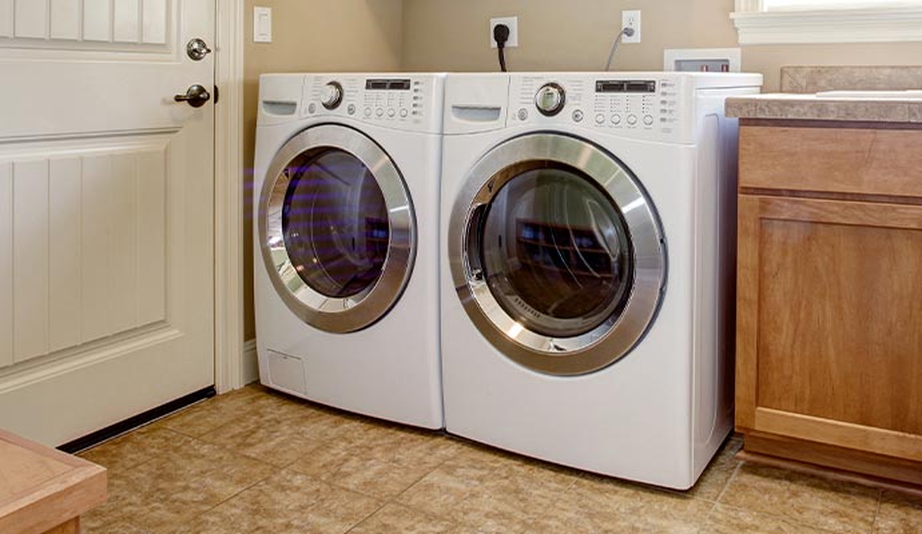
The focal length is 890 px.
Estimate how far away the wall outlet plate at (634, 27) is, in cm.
285.0
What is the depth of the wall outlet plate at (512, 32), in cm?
310.0
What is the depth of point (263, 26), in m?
2.69
